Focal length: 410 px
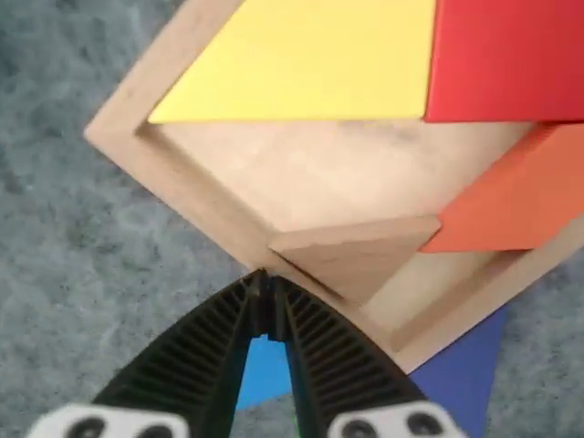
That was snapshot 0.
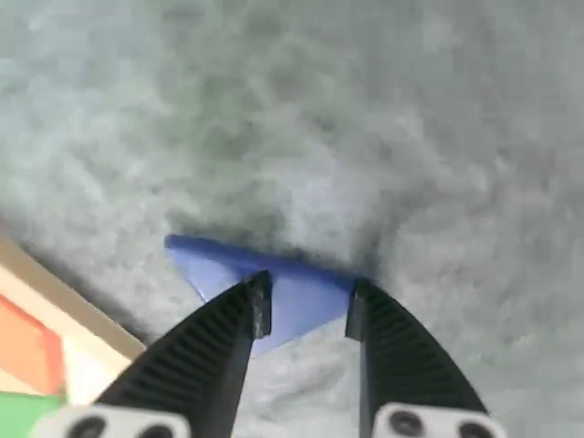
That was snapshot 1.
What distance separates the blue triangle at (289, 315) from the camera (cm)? 12.8 cm.
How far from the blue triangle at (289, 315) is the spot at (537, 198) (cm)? 7.7 cm.
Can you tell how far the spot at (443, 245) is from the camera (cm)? 12.1 cm.
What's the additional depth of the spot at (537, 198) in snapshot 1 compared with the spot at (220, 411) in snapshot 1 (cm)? 2.6 cm.
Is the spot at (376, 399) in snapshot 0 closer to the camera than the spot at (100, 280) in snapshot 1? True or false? True.
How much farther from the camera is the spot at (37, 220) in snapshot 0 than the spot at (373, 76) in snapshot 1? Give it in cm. 3.4 cm.
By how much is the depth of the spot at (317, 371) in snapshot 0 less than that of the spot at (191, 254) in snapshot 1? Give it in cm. 3.0 cm.
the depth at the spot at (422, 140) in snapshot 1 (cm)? 10.3 cm.
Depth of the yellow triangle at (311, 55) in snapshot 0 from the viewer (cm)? 10.0 cm.
